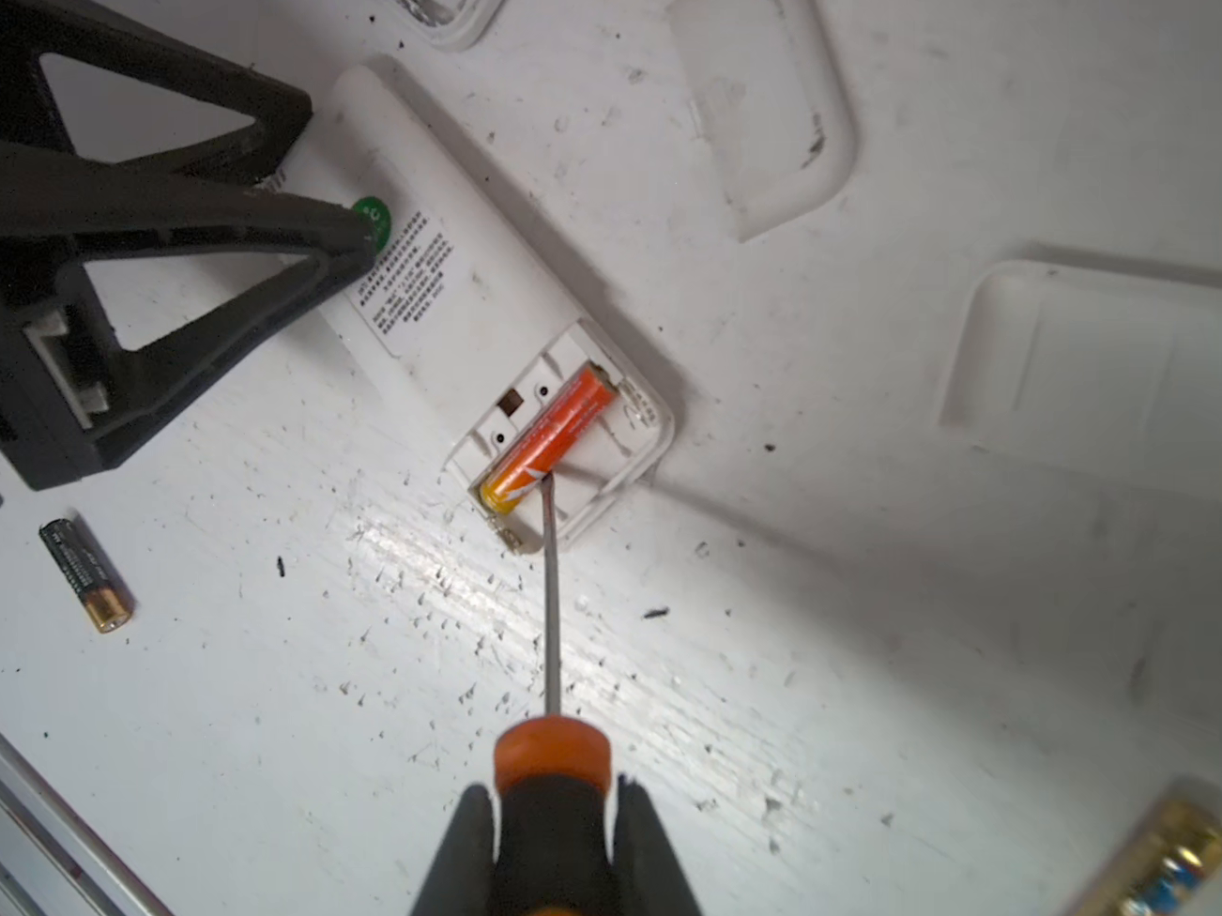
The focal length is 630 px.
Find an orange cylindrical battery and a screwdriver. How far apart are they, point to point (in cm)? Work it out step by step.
Orange cylindrical battery: at (587, 395), depth: about 14.7 cm
Screwdriver: at (555, 907), depth: about 6.8 cm
Offset across the image: about 5.9 cm
Depth offset = 14.7 - 6.8 = 7.9 cm
Straight-line distance = sqrt(offset across the image^2 + depth offset^2) = sqrt(5.9^2 + 7.9^2) = 9.9 cm
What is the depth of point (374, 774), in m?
0.193
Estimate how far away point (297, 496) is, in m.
0.197
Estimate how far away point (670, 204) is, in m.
0.154
